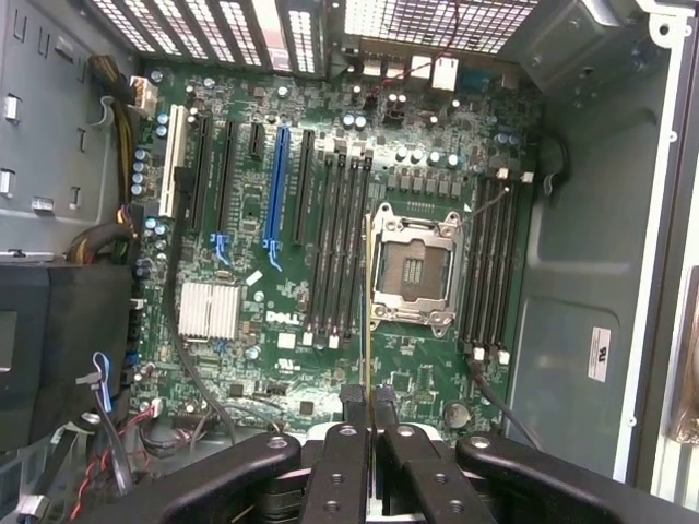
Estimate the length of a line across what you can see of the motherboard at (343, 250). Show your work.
Real size ~ 31.0 cm
Edge pixels: (141, 245), (522, 256)
Apparent size = sqrt((522 - 141)**2 + (256 - 245)**2) = 381 px
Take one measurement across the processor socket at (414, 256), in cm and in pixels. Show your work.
Real size ~ 8.4 cm
Edge pixels: (407, 322), (419, 219)
Apparent size = sqrt((419 - 407)**2 + (322 - 219)**2) = 104 px
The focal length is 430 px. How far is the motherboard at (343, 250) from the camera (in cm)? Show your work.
Distance from the camera = focal length * real size / apparent size = 430 * 31.0 / 381 = 35.0 cm
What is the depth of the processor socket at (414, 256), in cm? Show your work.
Distance from the camera = focal length * real size / apparent size = 430 * 8.4 / 104 = 34.7 cm
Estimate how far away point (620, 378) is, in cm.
22.9
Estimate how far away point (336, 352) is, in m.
0.35
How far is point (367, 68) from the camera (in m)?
0.33
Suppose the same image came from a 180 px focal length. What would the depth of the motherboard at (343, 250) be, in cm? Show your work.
Distance from the camera = focal length * real size / apparent size = 180 * 31.0 / 381 = 14.6 cm
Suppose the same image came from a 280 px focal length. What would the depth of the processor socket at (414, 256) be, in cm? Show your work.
Distance from the camera = focal length * real size / apparent size = 280 * 8.4 / 104 = 22.6 cm
